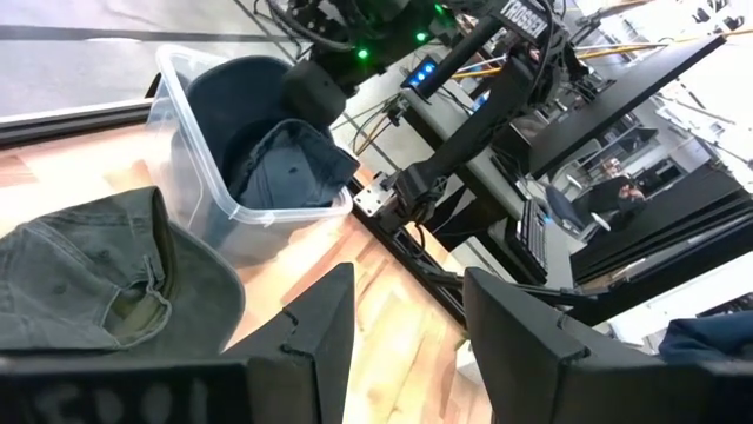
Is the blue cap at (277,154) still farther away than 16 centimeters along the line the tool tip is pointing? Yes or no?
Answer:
Yes
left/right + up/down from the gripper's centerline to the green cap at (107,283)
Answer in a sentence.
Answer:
Slide 28.4 centimeters to the left and 13.7 centimeters down.
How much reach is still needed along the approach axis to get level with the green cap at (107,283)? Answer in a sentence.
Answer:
It's 23.5 centimeters.
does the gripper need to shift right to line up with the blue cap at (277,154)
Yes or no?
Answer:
No
